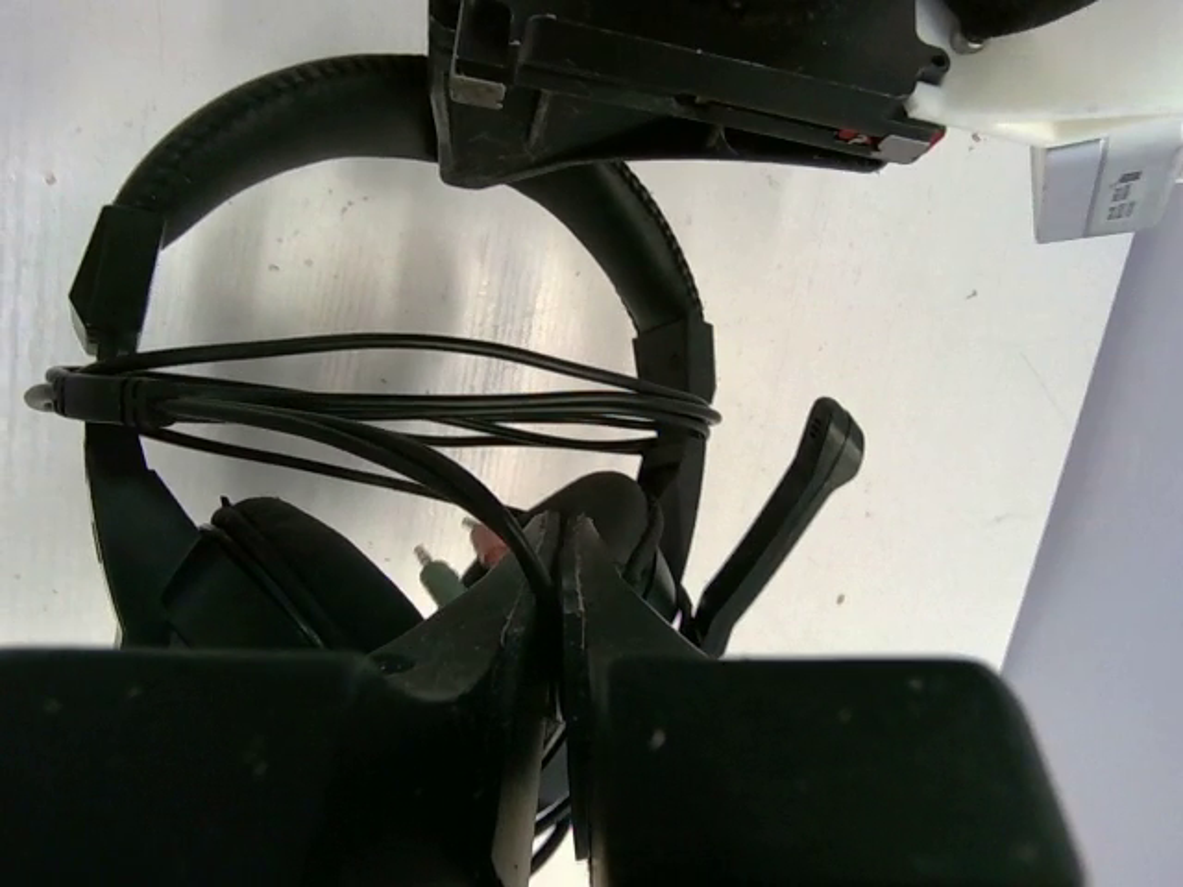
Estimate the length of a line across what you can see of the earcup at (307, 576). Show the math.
Physical size ≈ 1.6 cm
Opposite edges: (287, 597), (345, 540)
Size in pixels = √((345 − 287)² + (597 − 540)²) = 81 px
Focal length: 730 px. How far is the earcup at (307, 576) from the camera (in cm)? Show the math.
Depth = focal length × physical size / size in pixels = 730 × 1.6 / 81 = 14.4 cm
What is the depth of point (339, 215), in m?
0.259
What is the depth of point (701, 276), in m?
0.343
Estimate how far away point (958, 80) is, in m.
0.128
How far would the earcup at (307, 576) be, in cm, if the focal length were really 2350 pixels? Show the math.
Depth = focal length × physical size / size in pixels = 2350 × 1.6 / 81 = 46.4 cm
